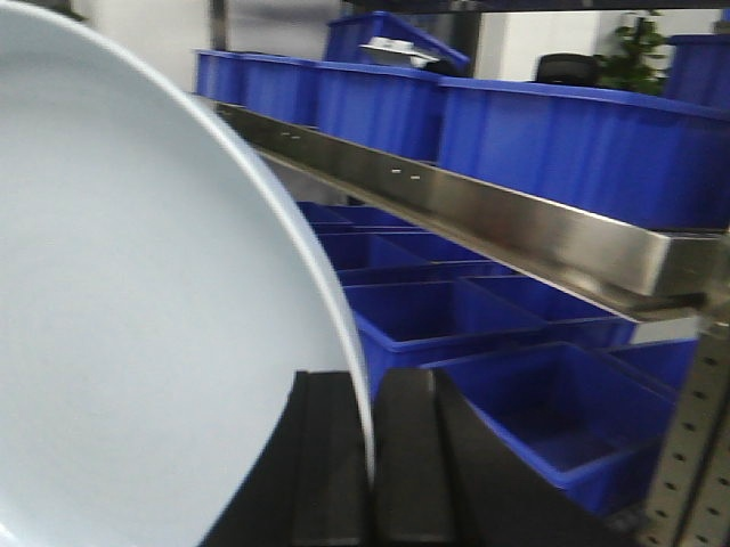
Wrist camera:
Q1. I'd like to know the distance between the plate located at 138,309 and the spot at 126,396.
A1. Approximately 0.024 meters

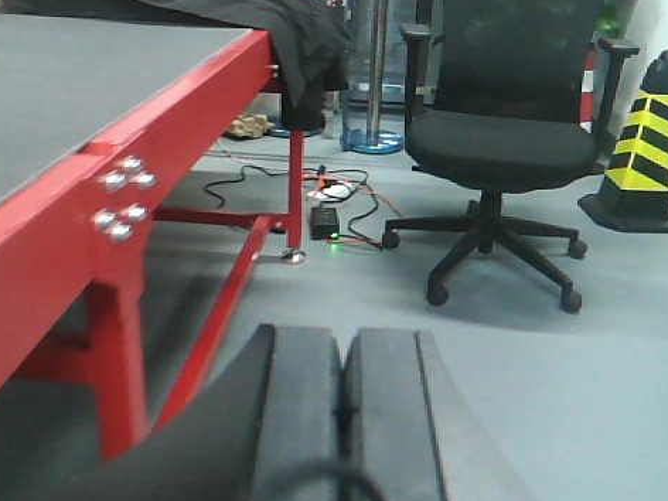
Q2. I'd like to know the distance between the spot at 200,266 and the red table located at 160,157.
A2. Approximately 1.355 meters

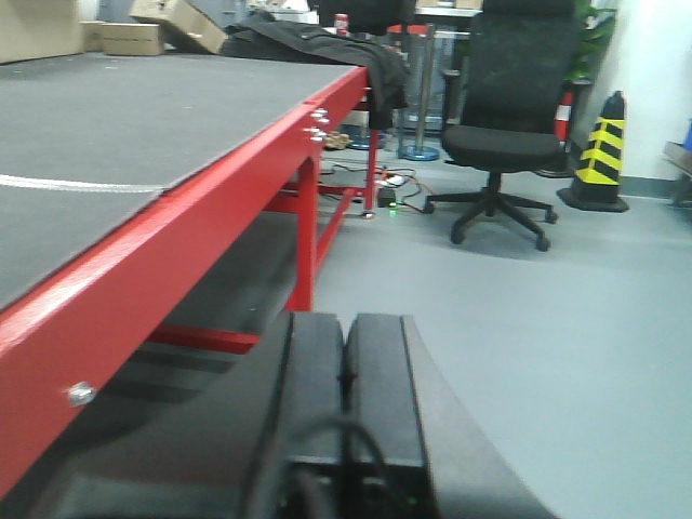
Q3. I'd like to know the distance between the spot at 508,136 and the red-framed table located at 216,183.
A3. Approximately 2.007 meters

